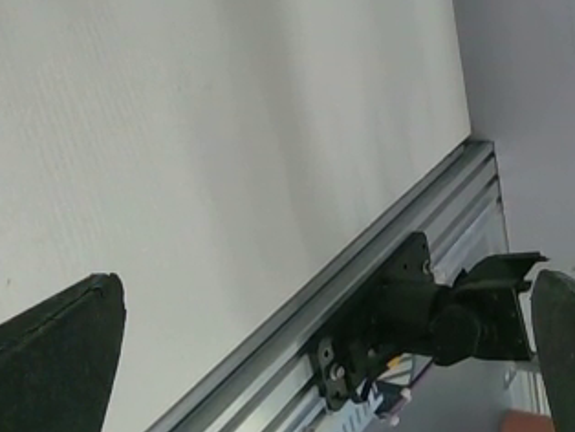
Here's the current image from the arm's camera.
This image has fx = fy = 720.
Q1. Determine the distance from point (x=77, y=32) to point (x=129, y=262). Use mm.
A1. ~131 mm

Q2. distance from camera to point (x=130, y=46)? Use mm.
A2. ~408 mm

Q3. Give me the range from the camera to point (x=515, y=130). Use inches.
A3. ~32.5 in

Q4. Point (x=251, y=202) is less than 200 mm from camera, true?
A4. no

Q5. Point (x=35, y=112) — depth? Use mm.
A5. ~362 mm

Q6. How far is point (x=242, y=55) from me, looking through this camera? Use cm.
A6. ~48.3 cm

